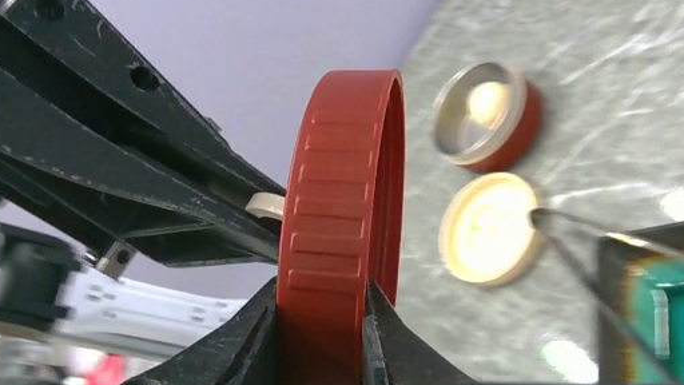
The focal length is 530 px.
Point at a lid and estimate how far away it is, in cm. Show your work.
Pixel: (488, 238)
Opposite edges: (490, 174), (490, 285)
Size in the image = 285 - 174 = 111 px
Actual size: about 11.9 cm
Distance = focal length * actual size / size in the image = 530 * 11.9 / 111 = 56.8 cm
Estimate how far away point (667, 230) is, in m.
0.382
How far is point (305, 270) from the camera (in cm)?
11.5
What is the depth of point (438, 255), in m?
0.607
